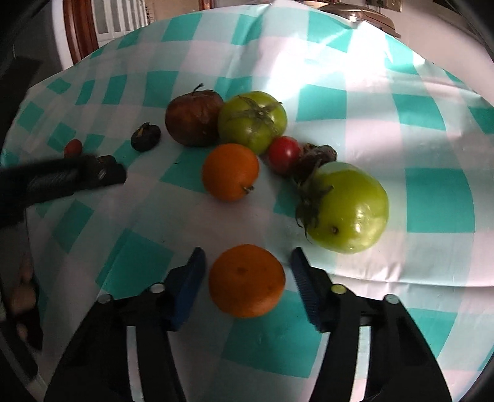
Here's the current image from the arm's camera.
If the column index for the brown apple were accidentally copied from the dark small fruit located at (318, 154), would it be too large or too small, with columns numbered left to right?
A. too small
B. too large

B

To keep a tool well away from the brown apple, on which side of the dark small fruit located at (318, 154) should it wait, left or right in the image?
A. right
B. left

A

